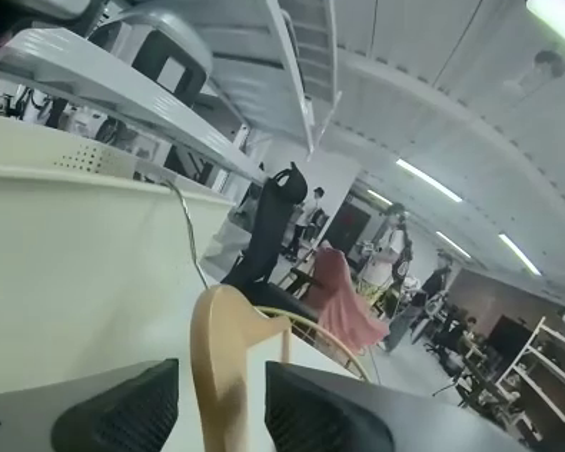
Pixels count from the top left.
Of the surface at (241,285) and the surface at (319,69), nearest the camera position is the surface at (241,285).
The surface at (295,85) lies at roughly 0.85 m from the camera.
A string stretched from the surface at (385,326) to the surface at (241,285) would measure 1.08 m.
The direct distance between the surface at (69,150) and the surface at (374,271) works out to 2.40 m.
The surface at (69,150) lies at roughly 0.20 m from the camera.
